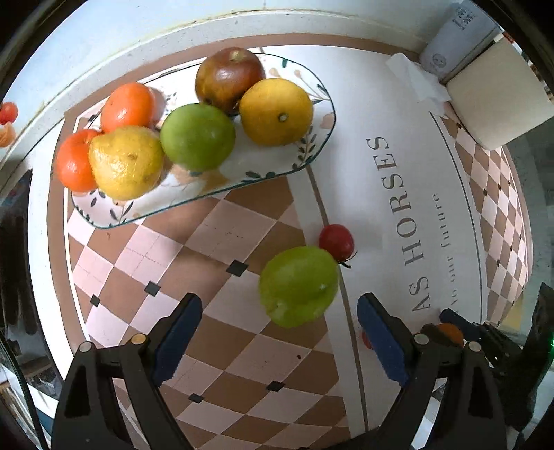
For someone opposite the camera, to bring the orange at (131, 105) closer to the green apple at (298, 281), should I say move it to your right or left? Left
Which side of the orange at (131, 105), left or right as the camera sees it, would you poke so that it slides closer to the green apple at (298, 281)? Left
